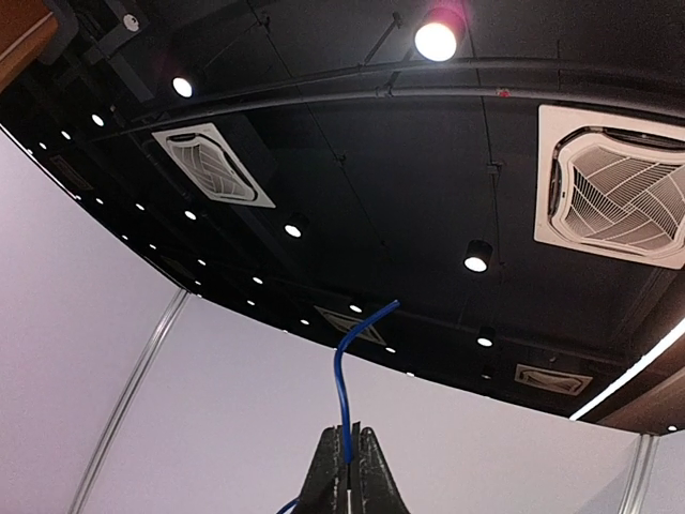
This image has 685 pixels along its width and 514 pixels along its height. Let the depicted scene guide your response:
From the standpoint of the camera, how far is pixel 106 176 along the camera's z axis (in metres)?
4.156

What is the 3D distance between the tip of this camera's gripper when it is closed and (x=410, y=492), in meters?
0.601

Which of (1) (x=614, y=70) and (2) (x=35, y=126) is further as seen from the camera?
(2) (x=35, y=126)

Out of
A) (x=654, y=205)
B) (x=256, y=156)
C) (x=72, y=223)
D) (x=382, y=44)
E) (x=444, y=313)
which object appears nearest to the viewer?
(x=72, y=223)

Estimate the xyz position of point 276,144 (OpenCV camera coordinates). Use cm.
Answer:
(-65.7, -107.8, 341.8)

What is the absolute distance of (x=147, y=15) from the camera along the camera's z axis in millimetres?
2243

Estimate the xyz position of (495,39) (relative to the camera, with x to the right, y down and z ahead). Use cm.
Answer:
(86.6, -123.5, 172.2)

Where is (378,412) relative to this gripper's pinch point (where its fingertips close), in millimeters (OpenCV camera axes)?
(65, 253, 567)

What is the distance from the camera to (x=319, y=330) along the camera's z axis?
5.598m

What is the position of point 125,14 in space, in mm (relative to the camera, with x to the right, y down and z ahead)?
(-1570, -1726, 1905)

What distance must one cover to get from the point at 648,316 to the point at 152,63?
4950mm

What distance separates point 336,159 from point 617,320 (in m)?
3.153

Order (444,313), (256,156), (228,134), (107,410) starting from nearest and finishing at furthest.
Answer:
1. (107,410)
2. (228,134)
3. (256,156)
4. (444,313)

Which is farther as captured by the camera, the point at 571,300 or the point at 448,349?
the point at 448,349

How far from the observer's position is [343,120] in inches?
112.31

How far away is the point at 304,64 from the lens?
2.416 m

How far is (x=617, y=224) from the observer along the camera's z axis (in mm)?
1451

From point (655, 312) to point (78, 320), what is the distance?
12.488ft

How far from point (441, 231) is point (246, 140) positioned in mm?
2005

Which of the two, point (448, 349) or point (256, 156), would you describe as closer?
point (256, 156)

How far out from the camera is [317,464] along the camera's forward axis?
7.4 centimetres

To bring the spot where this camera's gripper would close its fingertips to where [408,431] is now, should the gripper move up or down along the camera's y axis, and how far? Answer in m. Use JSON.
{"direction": "down", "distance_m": 0.275}

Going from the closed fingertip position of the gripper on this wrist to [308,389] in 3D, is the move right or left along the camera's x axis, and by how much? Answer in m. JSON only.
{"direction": "left", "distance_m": 0.076}

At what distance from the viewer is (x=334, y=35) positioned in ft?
6.990

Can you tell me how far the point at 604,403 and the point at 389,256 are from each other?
355.2 centimetres

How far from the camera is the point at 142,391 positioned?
89.9 centimetres

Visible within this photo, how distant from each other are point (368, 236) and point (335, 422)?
3476 mm
